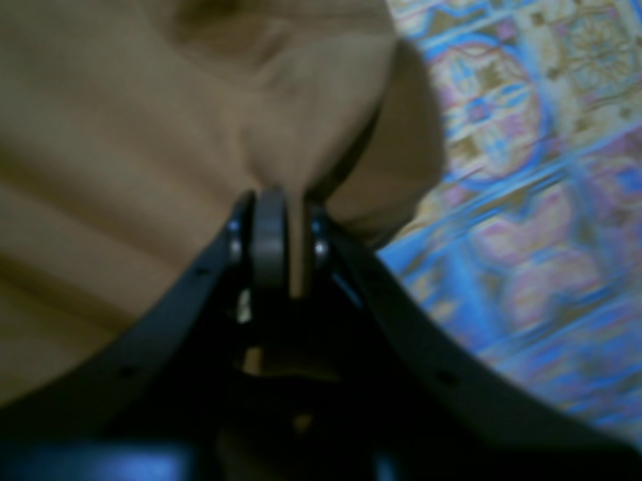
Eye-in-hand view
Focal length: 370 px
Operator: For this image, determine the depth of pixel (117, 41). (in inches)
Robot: 6 in
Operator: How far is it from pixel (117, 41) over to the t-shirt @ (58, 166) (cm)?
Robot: 6 cm
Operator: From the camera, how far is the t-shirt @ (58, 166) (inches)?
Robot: 6 in
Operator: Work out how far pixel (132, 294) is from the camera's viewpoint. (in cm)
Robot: 15 cm
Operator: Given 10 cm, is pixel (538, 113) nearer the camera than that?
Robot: No
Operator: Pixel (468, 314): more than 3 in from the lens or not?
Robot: Yes
